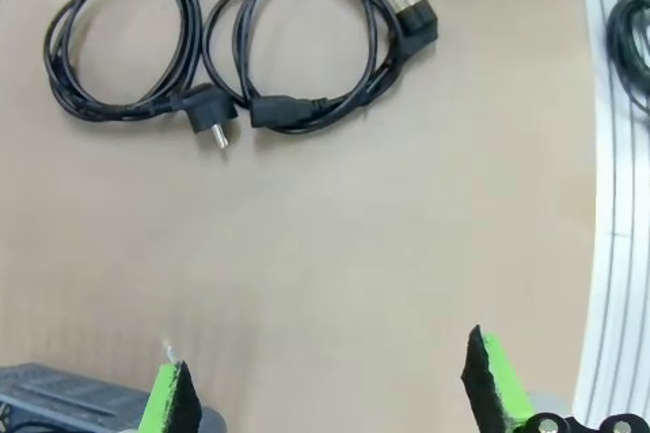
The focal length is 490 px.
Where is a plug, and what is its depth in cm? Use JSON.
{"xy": [208, 107], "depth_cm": 35.9}
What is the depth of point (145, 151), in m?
0.400
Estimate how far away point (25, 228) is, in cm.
41.4
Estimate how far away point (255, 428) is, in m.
0.371
